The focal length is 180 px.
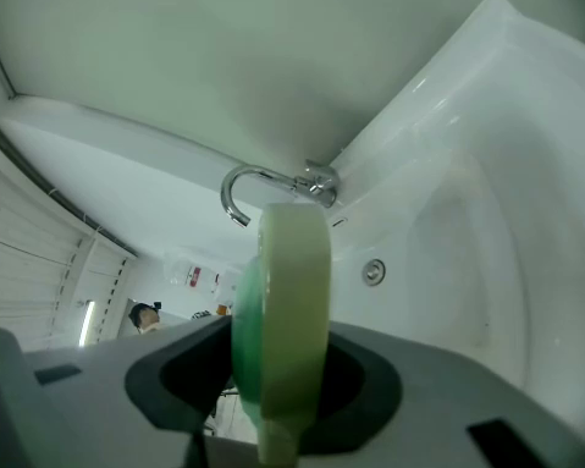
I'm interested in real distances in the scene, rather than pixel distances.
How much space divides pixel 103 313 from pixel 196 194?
5034 millimetres

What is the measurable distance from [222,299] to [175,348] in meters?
1.825

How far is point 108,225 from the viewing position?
1.653 m

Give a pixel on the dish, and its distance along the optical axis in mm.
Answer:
[292, 270], 75 mm

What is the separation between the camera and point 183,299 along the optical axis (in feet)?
11.468

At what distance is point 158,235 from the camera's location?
4.502ft

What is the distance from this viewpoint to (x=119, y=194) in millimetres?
749

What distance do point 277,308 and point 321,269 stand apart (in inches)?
0.95

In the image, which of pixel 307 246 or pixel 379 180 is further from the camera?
pixel 379 180

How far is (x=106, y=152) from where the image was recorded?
429 mm

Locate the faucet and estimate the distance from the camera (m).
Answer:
[318, 185], 0.394 m

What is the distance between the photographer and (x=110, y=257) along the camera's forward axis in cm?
259.8

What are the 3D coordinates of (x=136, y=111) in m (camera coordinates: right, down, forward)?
(-0.546, -0.446, 0.436)

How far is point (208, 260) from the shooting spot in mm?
1698

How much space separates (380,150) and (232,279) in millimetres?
1724

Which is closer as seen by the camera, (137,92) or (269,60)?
(269,60)

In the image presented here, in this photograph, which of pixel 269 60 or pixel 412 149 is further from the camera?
pixel 269 60

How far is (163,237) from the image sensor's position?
140.2 centimetres

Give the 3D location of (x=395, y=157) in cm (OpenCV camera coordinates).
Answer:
(19.0, -13.5, 30.8)
